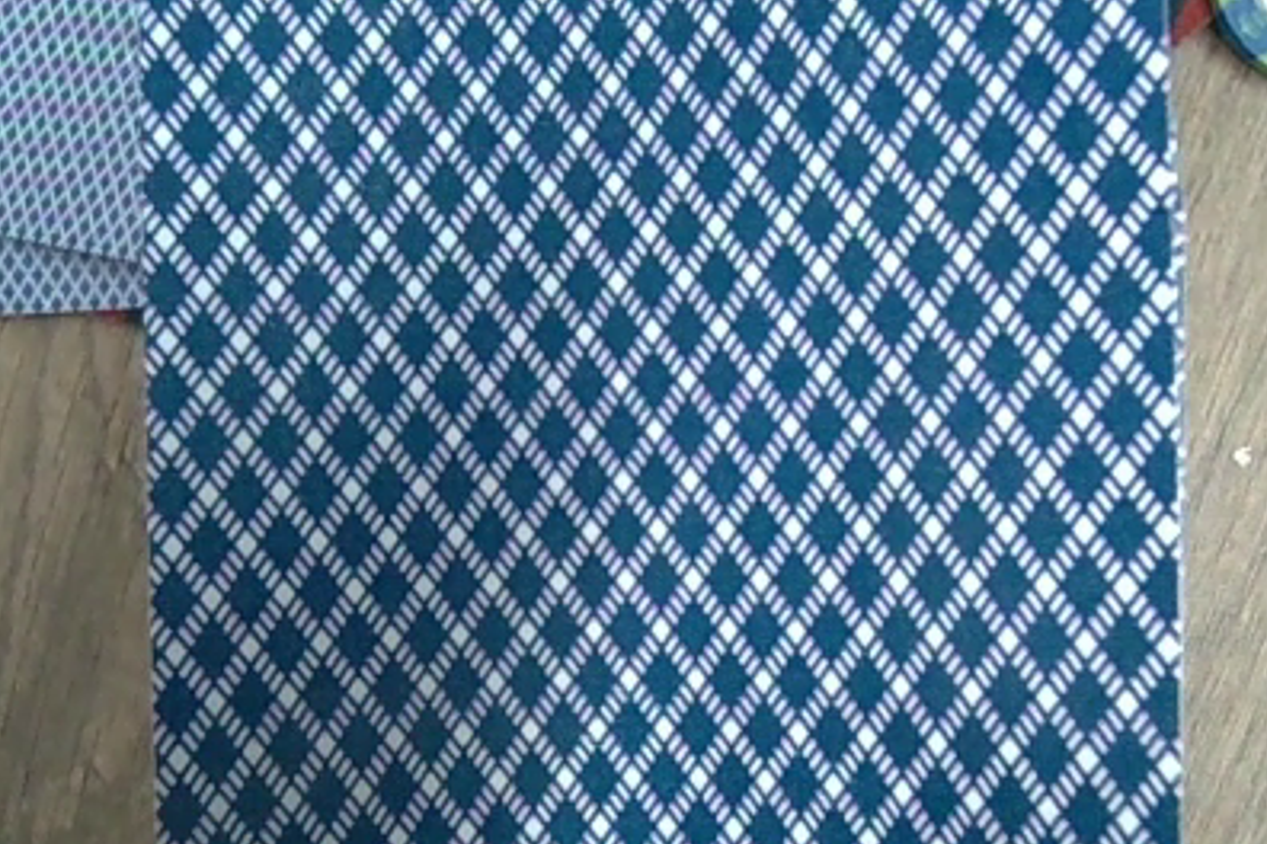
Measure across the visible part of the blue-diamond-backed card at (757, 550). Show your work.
Real size ≈ 5.9 cm
Opposite edges: (152, 556), (1179, 547)
Size in pixels = sqrt((1179 - 152)^2 + (556 - 547)^2) = 1027 px
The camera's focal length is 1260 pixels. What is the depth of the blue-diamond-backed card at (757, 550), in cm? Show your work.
Distance = focal length * real size / size in pixels = 1260 * 5.9 / 1027 = 7.2 cm
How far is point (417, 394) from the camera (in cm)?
7.4
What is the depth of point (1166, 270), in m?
0.07
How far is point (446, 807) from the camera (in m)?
0.08
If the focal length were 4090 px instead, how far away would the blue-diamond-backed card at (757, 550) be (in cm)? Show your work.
Distance = focal length * real size / size in pixels = 4090 * 5.9 / 1027 = 23.5 cm
